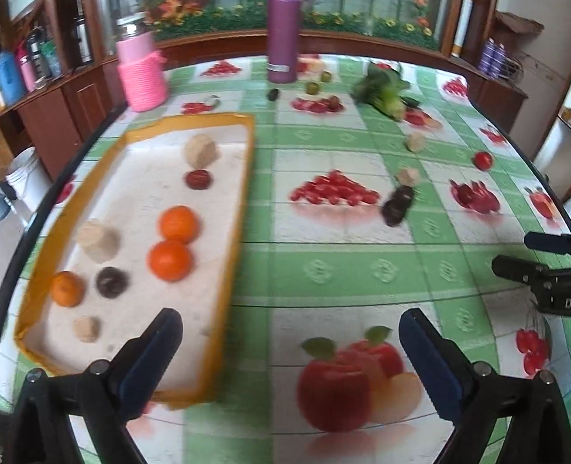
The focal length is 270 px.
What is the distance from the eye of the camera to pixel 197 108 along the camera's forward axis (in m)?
0.397

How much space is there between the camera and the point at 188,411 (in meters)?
0.142

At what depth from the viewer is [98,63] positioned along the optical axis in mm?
897

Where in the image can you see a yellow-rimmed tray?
[235,212]

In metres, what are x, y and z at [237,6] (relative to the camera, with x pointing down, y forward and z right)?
(-1.053, 0.907, -0.230)

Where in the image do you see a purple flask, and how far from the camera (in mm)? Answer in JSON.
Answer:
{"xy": [281, 31], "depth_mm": 384}

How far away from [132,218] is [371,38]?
4.306ft

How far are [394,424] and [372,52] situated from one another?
53.65 inches

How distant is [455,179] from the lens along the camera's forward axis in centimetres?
30.2

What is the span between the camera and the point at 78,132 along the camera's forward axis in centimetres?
105.4

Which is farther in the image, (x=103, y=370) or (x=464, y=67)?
(x=464, y=67)

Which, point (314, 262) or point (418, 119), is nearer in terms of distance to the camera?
point (314, 262)

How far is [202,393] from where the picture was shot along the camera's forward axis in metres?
0.114

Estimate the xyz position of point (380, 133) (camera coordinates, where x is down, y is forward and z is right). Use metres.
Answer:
(-0.144, 0.355, 0.139)

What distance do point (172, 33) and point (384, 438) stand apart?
4.815ft

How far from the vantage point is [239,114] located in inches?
11.34

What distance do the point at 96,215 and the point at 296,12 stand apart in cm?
45.2

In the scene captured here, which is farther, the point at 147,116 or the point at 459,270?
the point at 147,116

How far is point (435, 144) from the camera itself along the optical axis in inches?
13.87

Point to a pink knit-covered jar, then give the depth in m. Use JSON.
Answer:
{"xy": [142, 72], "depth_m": 0.343}
